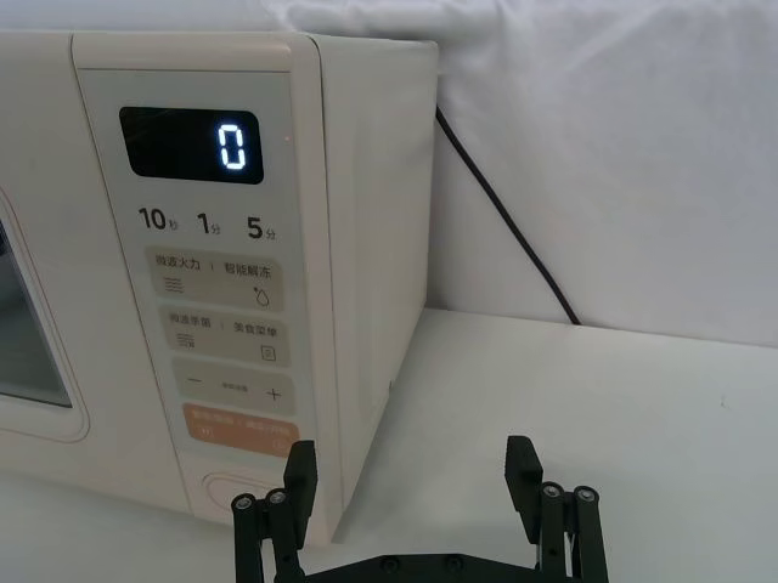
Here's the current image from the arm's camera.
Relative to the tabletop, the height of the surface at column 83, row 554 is 0 centimetres.
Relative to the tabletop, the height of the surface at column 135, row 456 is 6 centimetres.
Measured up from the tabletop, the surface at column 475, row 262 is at 6 centimetres.
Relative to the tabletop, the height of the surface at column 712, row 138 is 19 centimetres.
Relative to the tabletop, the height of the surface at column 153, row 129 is 22 centimetres.
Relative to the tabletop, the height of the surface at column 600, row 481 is 0 centimetres.
